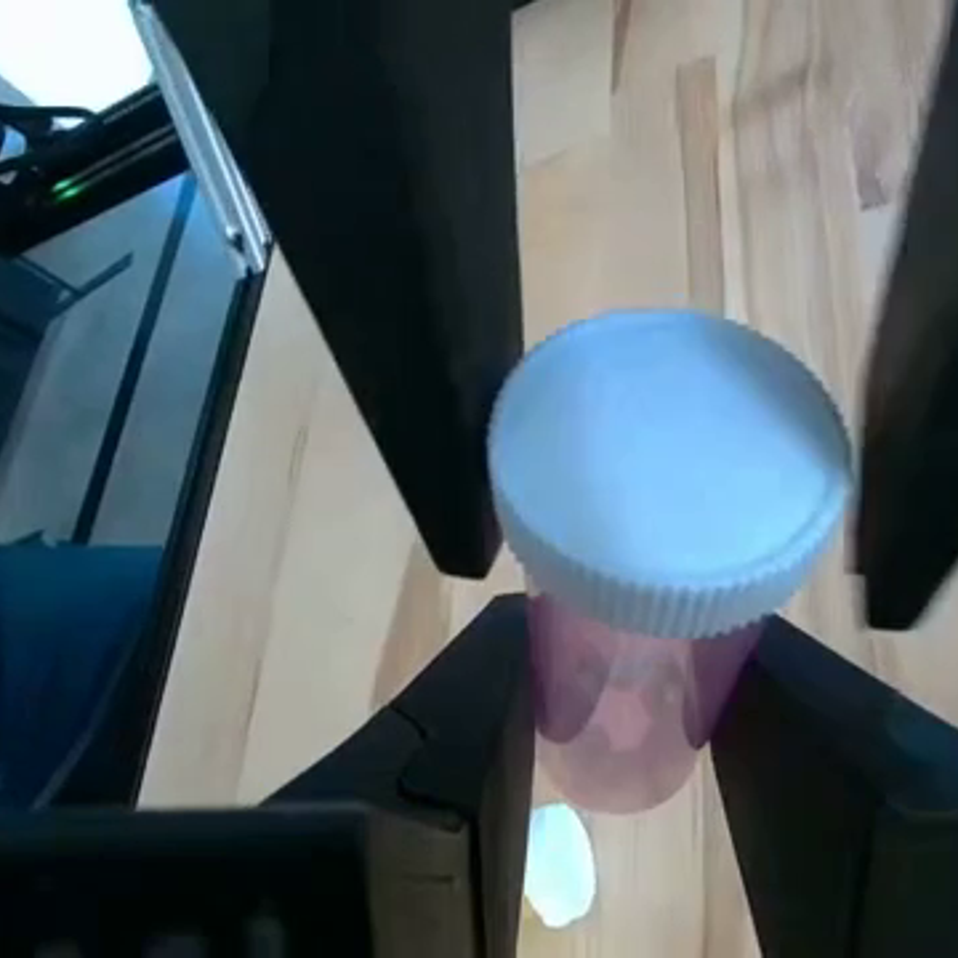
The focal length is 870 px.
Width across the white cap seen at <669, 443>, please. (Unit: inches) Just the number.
1.0

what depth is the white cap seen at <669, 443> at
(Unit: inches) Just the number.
2.5

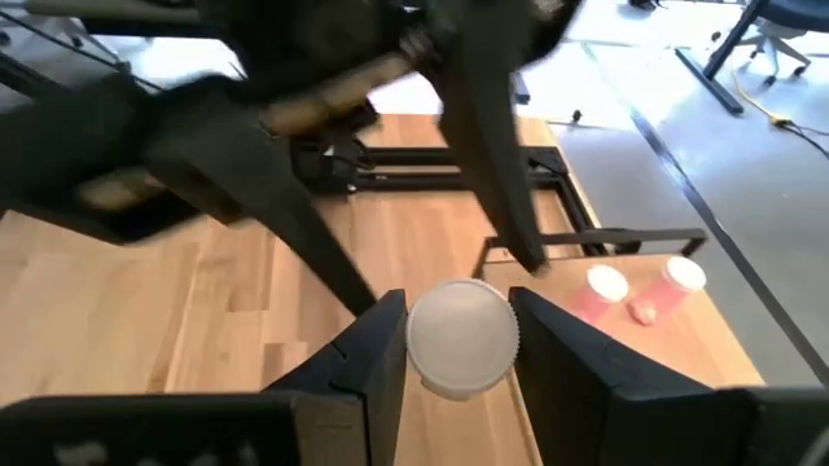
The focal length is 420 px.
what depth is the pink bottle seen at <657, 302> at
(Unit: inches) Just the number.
12.6

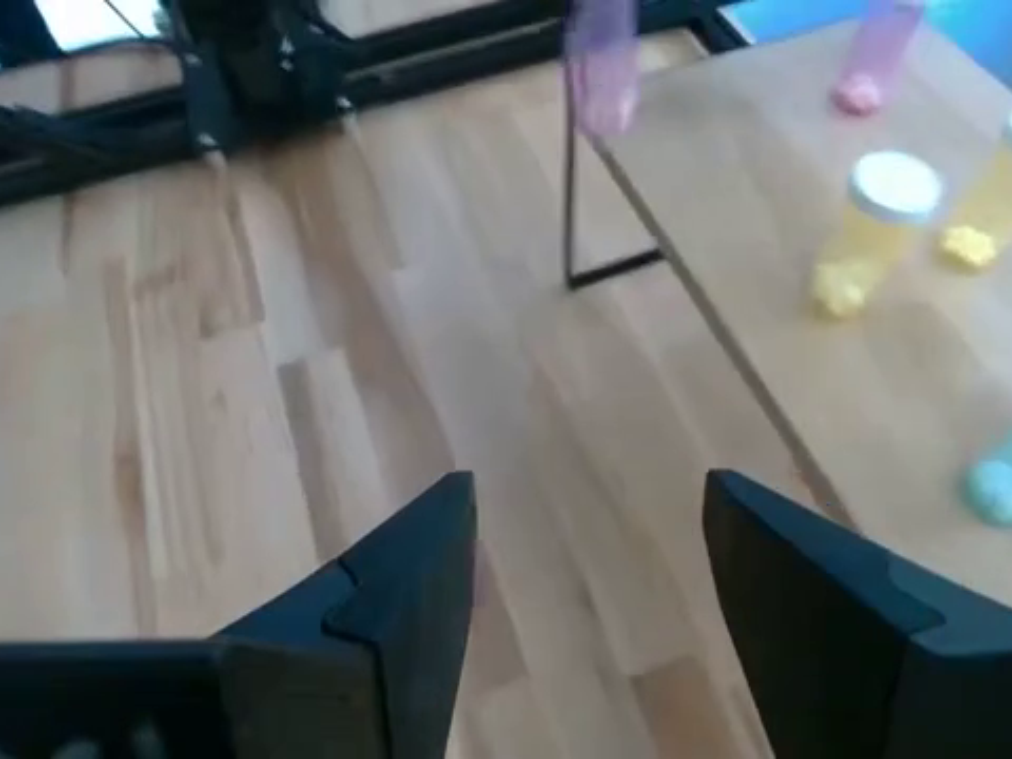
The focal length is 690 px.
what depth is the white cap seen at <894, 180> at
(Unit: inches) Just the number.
8.5

